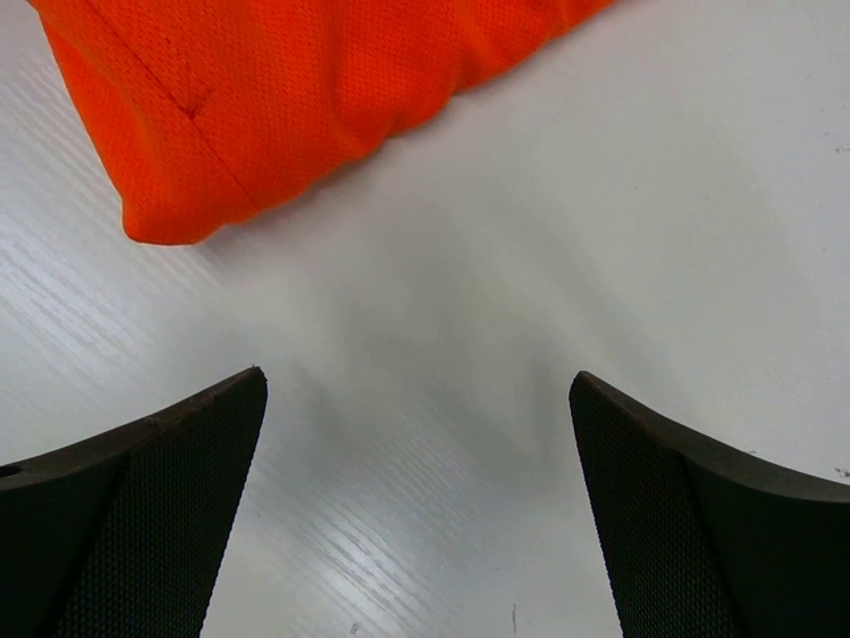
> hmm, the shorts @ (292, 93)... left of my hand or right? Return JSON.
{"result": "left"}
> Along the gripper's pointing direction, how far is the fingertip plane from the shorts @ (292, 93)? In cm, please. Return JSON.
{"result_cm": 5.3}
